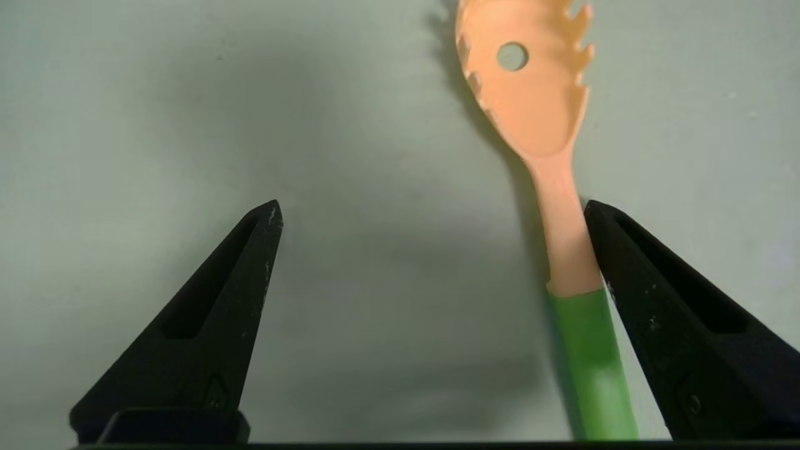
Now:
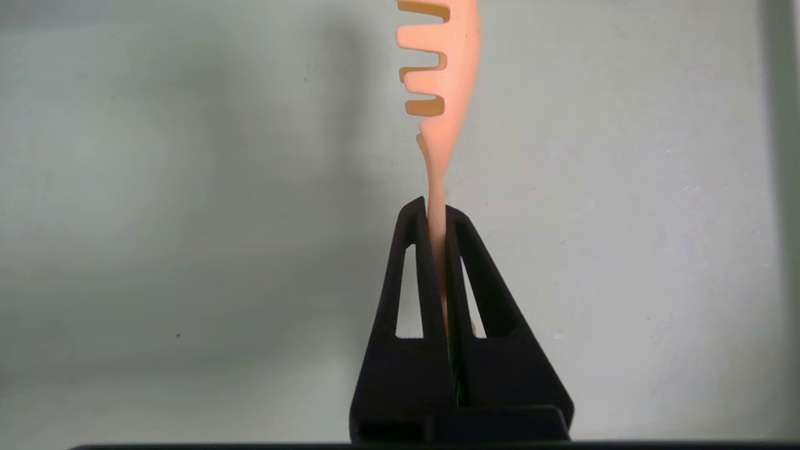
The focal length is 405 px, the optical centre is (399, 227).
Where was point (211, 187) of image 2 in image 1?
[114, 208]
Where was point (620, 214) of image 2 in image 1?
[693, 211]
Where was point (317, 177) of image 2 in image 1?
[248, 185]
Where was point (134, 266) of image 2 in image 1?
[24, 316]
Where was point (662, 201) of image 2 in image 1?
[762, 188]
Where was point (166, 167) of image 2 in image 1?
[59, 185]
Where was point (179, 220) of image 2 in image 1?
[77, 253]
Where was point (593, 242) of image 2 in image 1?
hidden
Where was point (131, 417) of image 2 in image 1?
out of view
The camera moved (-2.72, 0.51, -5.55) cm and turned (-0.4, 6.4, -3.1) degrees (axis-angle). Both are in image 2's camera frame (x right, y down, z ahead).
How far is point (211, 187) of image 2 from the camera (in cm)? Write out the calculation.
Match in image 1: (114, 208)
Lens distortion: small
Corrected for the turn = (114, 208) rotated by (0.4, -6.4, 3.1) degrees = (42, 185)
Parallax in x = 42 - 211 = -169 px
Pixels from centre = 42 - 399 = -357 px
Depth = (focal length * move right - pixels from centre * move ahead) / parallax = (405 * (-2.72) - (-357) * (-5.55)) / (-169) = (-1101.6 - 1981.35) / (-169) = -3082.95 / (-169) = 18.2 cm
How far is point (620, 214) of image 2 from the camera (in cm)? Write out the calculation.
Match in image 1: (693, 211)
Lens distortion: small
Corrected for the turn = (693, 211) rotated by (0.4, -6.4, 3.1) degrees = (629, 223)
Parallax in x = 629 - 620 = 9 px, too small to triangulate
Estimated depth: about 19.1 cm
